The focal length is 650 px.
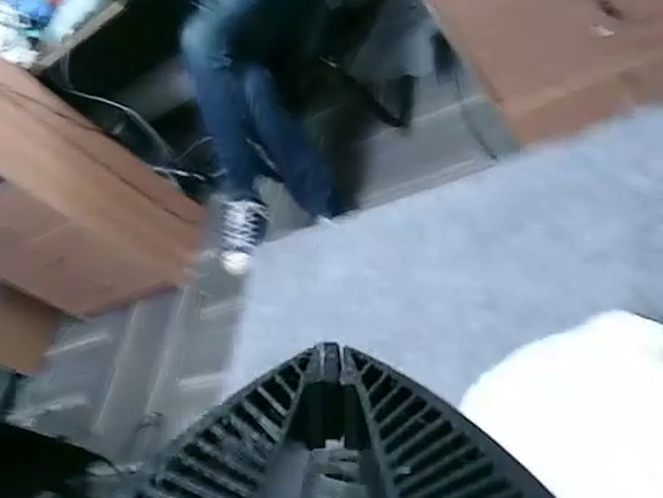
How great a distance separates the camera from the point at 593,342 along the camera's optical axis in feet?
1.340

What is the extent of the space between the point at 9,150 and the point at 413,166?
3.786 feet

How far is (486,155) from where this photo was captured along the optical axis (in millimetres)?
1640

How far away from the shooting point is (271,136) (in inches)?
67.06

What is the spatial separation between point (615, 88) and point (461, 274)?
103.2 cm

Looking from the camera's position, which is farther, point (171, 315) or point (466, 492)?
point (171, 315)

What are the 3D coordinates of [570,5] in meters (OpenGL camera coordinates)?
(0.461, 0.470, -1.237)

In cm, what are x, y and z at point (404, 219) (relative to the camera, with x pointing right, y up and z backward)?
(7.1, 2.9, -63.1)

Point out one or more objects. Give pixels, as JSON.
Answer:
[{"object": "white shirt", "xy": [613, 427]}]

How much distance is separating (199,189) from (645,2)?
5.684ft

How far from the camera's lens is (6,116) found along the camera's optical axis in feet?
6.371

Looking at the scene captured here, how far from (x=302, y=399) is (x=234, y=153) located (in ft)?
5.445

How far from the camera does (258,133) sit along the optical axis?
1708 mm

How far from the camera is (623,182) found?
0.477 m

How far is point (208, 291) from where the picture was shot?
214.0 cm

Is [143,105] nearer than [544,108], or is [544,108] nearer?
[544,108]

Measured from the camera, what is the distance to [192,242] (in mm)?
2319
